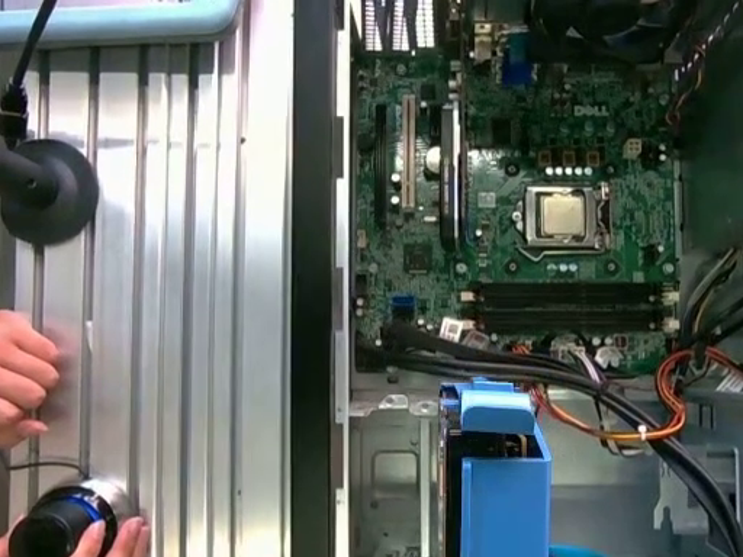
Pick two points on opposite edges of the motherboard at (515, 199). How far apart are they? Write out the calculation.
Real size ≈ 22.0 cm
Edges: (515, 32), (515, 341)
Size in pixels = 341 − 32 = 309 px
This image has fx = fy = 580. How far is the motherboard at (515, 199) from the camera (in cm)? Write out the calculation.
Distance from the camera = focal length × real size ÷ size in pixels = 580 × 22.0 ÷ 309 = 41.3 cm
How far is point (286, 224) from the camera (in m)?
0.45
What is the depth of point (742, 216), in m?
0.35
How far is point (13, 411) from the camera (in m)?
0.40
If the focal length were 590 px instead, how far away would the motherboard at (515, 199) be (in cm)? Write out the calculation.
Distance from the camera = focal length × real size ÷ size in pixels = 590 × 22.0 ÷ 309 = 42.0 cm
